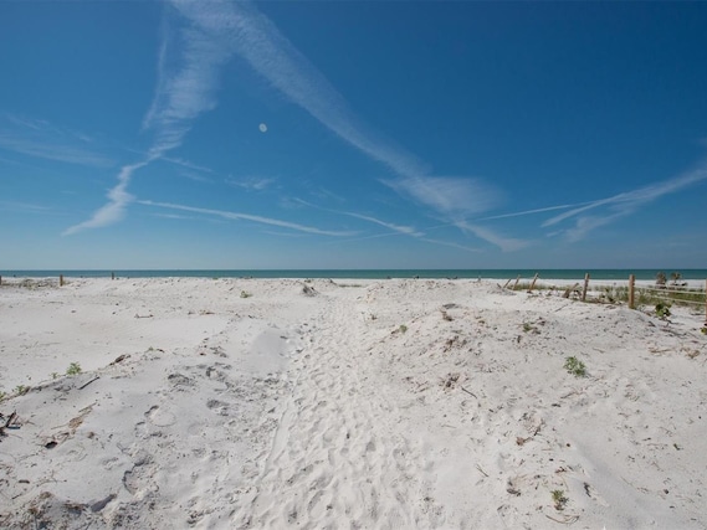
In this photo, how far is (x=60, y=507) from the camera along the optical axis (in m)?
3.26

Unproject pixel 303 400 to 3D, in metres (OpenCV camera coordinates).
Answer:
(-1.04, 2.86, 6.97)

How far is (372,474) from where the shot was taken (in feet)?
15.1

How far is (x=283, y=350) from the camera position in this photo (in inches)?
407

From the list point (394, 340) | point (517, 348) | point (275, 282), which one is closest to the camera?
point (517, 348)

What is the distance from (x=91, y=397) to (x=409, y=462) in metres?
5.01

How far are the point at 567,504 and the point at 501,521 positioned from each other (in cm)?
79

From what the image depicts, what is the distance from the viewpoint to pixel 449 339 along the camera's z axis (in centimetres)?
894

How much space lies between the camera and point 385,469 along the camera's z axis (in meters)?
4.73

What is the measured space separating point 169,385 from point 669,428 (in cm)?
835

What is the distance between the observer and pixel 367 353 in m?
9.96

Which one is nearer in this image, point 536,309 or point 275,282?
point 536,309

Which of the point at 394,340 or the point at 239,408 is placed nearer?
the point at 239,408

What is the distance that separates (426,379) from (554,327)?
4343mm

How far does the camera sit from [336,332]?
13072 mm

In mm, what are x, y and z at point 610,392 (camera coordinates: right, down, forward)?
(4813, 2416, 6152)

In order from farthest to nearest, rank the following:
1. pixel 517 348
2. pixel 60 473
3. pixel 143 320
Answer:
1. pixel 143 320
2. pixel 517 348
3. pixel 60 473

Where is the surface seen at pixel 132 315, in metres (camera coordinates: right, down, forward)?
(-8.61, 2.03, 13.06)

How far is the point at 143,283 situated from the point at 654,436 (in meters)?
37.4

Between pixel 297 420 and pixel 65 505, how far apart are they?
3390 mm

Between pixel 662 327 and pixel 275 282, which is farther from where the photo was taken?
pixel 275 282

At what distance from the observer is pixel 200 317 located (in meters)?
13.2

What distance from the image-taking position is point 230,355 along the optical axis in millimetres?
8699
